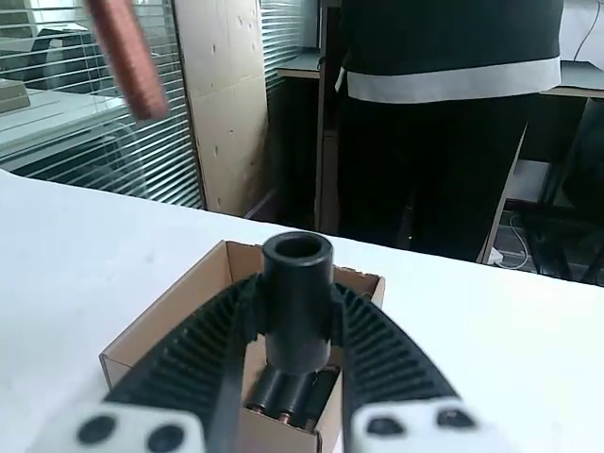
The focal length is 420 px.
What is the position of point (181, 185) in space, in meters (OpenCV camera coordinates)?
(-0.333, -0.107, 1.095)

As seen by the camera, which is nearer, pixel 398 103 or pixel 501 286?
pixel 501 286

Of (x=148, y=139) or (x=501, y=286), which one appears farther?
(x=148, y=139)

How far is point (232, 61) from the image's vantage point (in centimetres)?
117.3

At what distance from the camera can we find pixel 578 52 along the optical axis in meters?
1.438

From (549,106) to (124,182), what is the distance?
1.241 metres

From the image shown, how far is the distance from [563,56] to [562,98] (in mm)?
275

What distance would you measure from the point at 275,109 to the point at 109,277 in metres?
1.125

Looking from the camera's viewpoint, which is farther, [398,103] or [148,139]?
[148,139]

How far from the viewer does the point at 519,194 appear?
1542mm

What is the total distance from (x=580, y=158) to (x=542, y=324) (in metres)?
1.215

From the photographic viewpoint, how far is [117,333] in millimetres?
362

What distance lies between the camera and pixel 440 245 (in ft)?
3.073

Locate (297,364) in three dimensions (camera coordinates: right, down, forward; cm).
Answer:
(-0.4, 4.2, 13.0)

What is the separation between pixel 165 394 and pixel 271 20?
1.470 m

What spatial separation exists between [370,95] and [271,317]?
0.707 meters

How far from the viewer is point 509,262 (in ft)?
4.748

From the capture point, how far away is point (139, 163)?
981 millimetres

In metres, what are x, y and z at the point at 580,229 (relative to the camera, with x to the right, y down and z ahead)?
(0.973, 0.011, 1.542)

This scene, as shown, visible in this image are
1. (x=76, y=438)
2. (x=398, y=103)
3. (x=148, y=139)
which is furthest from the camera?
(x=148, y=139)

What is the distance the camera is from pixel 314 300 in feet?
0.395

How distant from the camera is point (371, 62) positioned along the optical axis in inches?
29.24

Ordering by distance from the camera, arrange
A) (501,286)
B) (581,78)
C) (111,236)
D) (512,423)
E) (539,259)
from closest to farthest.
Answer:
(512,423) < (501,286) < (111,236) < (581,78) < (539,259)
